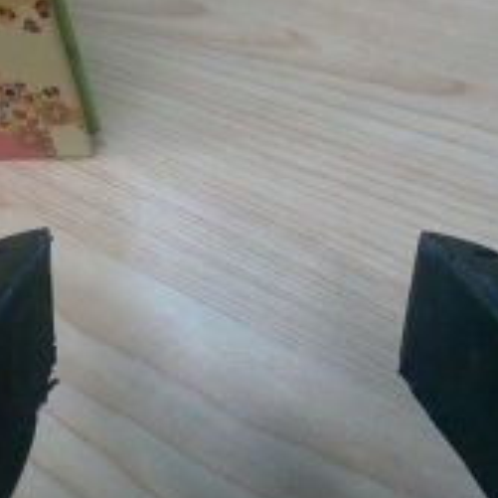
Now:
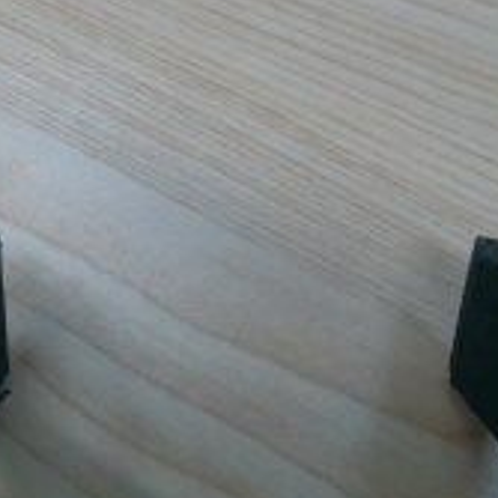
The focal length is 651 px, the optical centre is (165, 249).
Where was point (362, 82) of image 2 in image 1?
[382, 206]
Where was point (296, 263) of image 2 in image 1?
[329, 367]
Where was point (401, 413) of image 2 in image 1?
[422, 495]
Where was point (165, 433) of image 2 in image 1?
out of view
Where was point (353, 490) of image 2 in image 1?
out of view
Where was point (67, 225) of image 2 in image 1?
[138, 338]
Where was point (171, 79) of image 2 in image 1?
[220, 211]
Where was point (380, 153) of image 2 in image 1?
[399, 268]
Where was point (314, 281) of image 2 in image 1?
[345, 382]
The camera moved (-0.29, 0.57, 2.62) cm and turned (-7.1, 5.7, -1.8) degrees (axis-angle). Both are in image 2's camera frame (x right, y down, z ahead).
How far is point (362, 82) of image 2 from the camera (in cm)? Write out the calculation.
In image 1: (382, 206)
Lens distortion: small
Without the rotation = (382, 206) rotated by (7.1, -5.7, 1.8) degrees = (317, 132)
Parallax in y = 132 − 82 = 50 px
Pixels from centre = 132 − 249 = -117 px
Depth = (focal length × move down − pixels from centre × move ahead) ÷ parallax = (651 × 0.57 − (-117) × 2.62) ÷ 50 = (371.07 − (-306.54)) ÷ 50 = 677.61 ÷ 50 = 13.6 cm
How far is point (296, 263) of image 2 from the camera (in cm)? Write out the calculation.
In image 1: (329, 367)
Lens distortion: small
Without the rotation = (329, 367) rotated by (7.1, -5.7, 1.8) degrees = (257, 287)
Parallax in x = 257 − 296 = -39 px
Pixels from centre = 257 − 165 = 92 px
Depth = (focal length × move right − pixels from centre × move ahead) ÷ parallax = (651 × (-0.29) − 92 × 2.62) ÷ (-39) = (-188.79 − 241.04) ÷ (-39) = -429.83 ÷ (-39) = 11.0 cm
